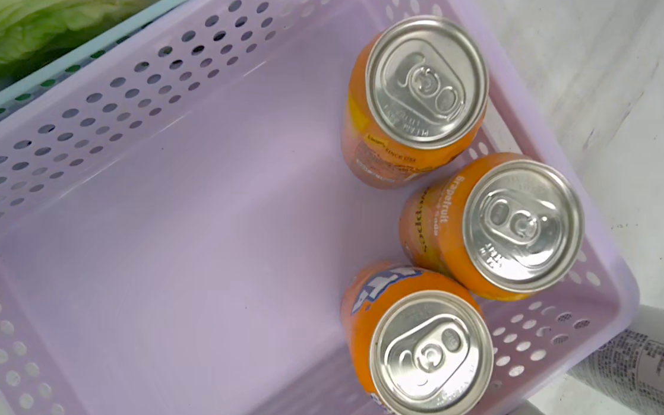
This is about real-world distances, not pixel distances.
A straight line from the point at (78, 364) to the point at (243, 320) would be 11.6 cm long.
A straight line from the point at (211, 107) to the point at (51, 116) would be 9.4 cm long.
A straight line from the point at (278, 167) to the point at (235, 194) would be 3.4 cm long.
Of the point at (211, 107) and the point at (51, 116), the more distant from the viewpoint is the point at (211, 107).
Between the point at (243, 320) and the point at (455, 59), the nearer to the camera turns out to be the point at (455, 59).
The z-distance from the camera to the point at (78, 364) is 26.4 cm.
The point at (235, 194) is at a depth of 27.2 cm.
